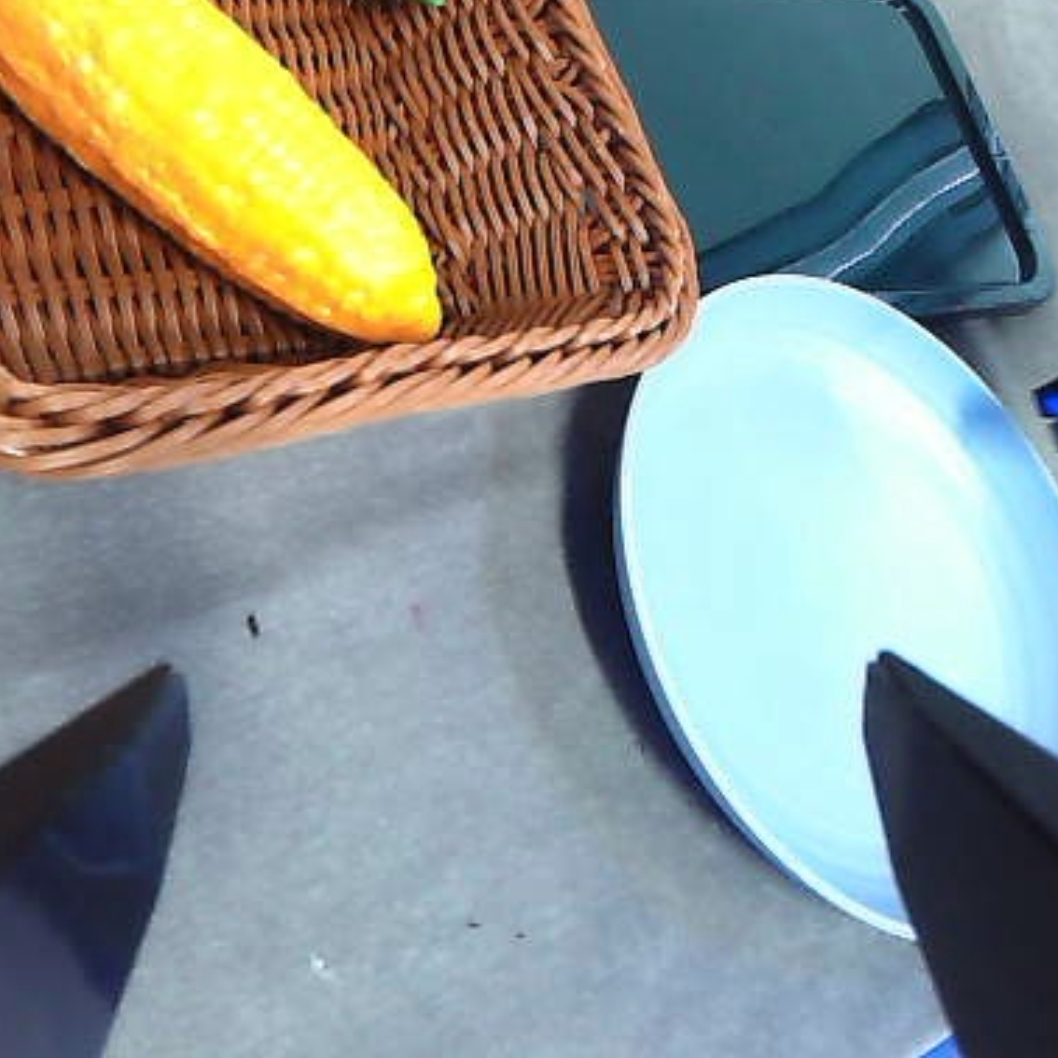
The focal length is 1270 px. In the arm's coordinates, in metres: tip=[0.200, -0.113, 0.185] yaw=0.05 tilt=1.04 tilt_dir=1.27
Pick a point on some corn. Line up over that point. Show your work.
Corn: pixel (107, 48)
Where the gripper would land: (93, 967)
Error right in the image ≈ -0.045 m
Error up in the image ≈ 0.165 m
Image right, in the arm's axes = (cos(yaw), sin(yaw)) = (cos(0.05), sin(0.05)) = (0.999, 0.050)
Image up, in the arm's axes = (-sin(yaw), cos(yaw)) = (-0.050, 0.999)
Move = error right × image right + error up × image up = -0.045 × (0.999, 0.050) + 0.165 × (-0.050, 0.999) = (-0.053, 0.163) m
New position = tip + move = (0.200, -0.113) + (-0.053, 0.163) = (0.147, 0.050) m
Distance to move = √((-0.053)² + 0.163²) = 0.171 m
Lined up already (within 0.02 m)? 0.171 ≥ 0.02, so no
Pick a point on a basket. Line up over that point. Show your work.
Basket: pixel (34, 323)
Where the gripper would land: (93, 967)
Error right in the image ≈ -0.042 m
Error up in the image ≈ 0.123 m
Image right, in the arm's axes = (cos(yaw), sin(yaw)) = (cos(0.05), sin(0.05)) = (0.999, 0.050)
Image up, in the arm's axes = (-sin(yaw), cos(yaw)) = (-0.050, 0.999)
Move = error right × image right + error up × image up = -0.042 × (0.999, 0.050) + 0.123 × (-0.050, 0.999) = (-0.048, 0.121) m
New position = tip + move = (0.200, -0.113) + (-0.048, 0.121) = (0.152, 0.008) m
Distance to move = √((-0.048)² + 0.121²) = 0.130 m
Lined up already (within 0.02 m)? 0.130 ≥ 0.02, so no
